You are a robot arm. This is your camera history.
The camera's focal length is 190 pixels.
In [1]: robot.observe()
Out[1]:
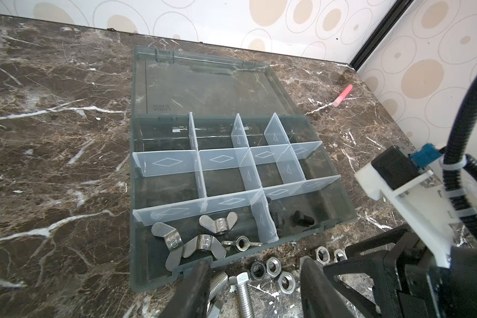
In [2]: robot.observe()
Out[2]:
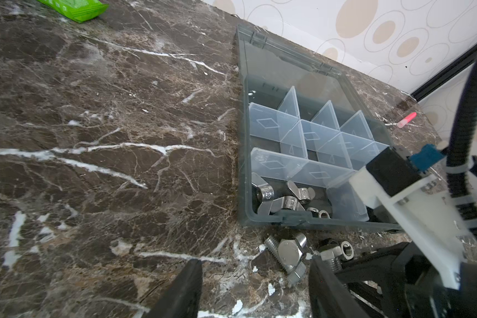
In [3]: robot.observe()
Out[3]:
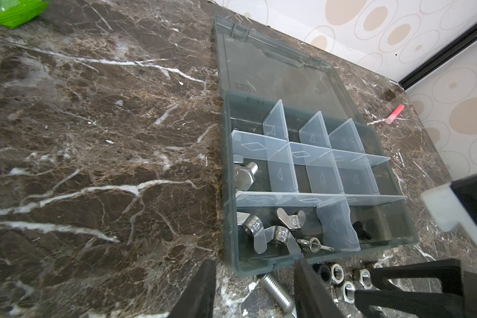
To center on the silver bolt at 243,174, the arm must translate left.
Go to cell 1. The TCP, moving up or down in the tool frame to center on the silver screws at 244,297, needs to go 138 mm down.
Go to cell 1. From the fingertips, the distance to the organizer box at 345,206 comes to 252 mm.
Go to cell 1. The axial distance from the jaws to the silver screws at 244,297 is 66 mm.
